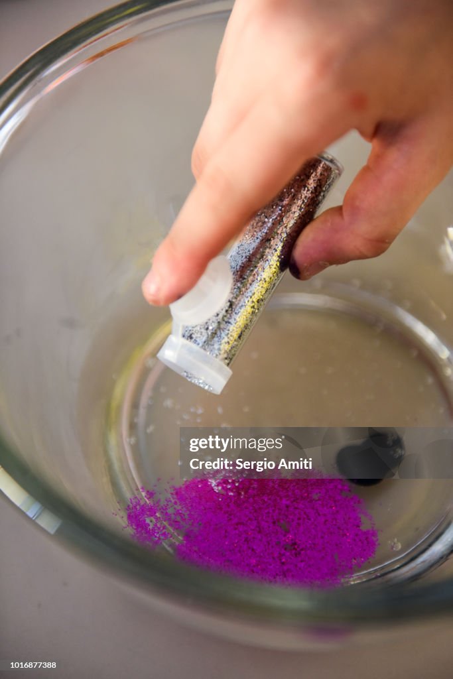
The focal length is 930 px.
> Say which is nearer to the lens: the white plastic cap at (194, 315) or the surface at (134, 216).
The white plastic cap at (194, 315) is closest.
> the glitter tube at (255, 274) further from lens than the surface at (290, 383)
Return a boolean.
False
> Is distance camera to the surface at (438, 491) smaller than 8 inches? Return a boolean.
False
> How far does the surface at (293, 447) lie from the point of view of this shot? Roughly is fine.
It's 11 inches away.
> How far is the surface at (293, 447) located from the surface at (290, 383)? Roughly is fine.
I'd say 1 inch.
